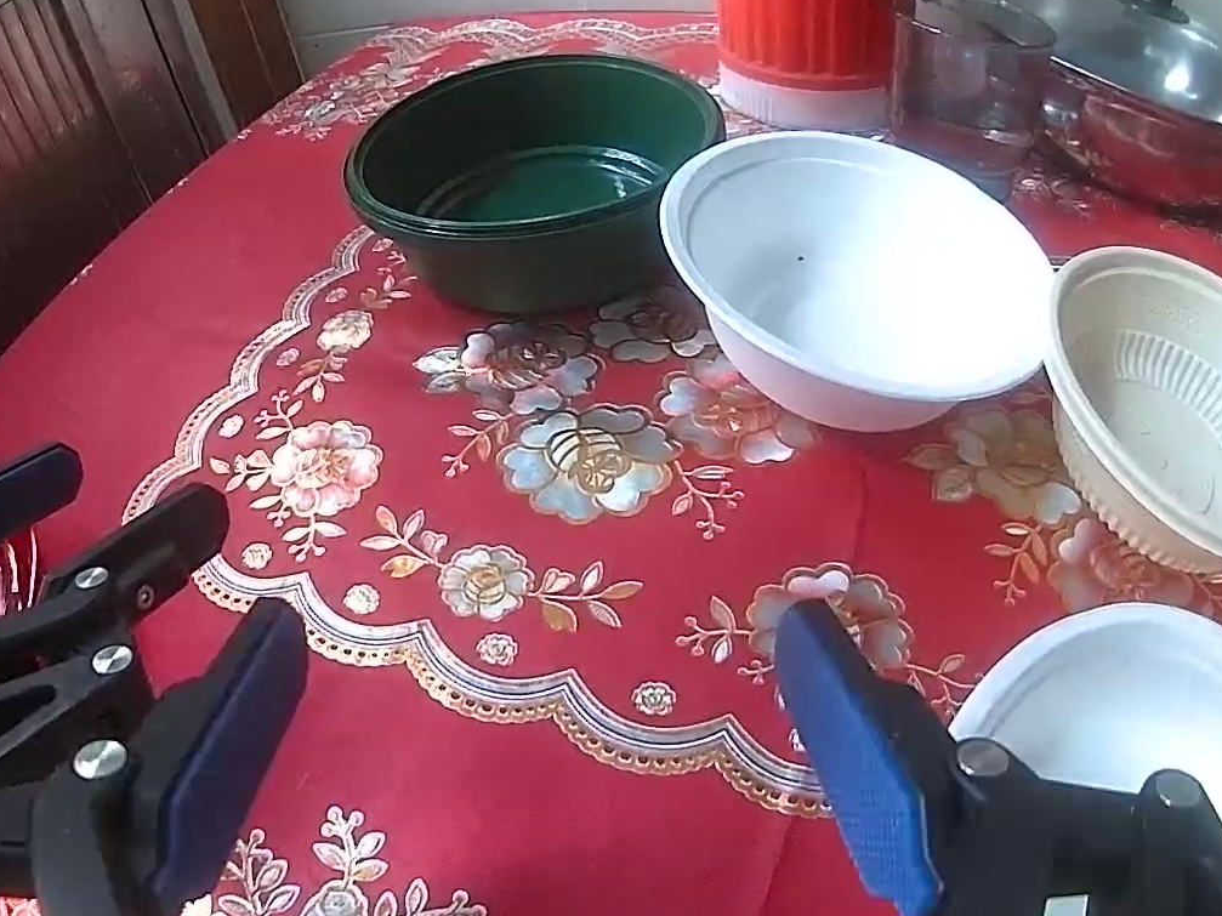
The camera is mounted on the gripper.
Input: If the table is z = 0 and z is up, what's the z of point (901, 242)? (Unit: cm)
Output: 2.5 cm.
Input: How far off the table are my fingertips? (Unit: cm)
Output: 9.2 cm.
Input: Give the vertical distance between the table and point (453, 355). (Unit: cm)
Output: 0.0 cm.
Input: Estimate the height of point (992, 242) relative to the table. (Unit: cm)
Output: 4.3 cm.
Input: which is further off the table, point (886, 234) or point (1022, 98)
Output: Point (1022, 98).
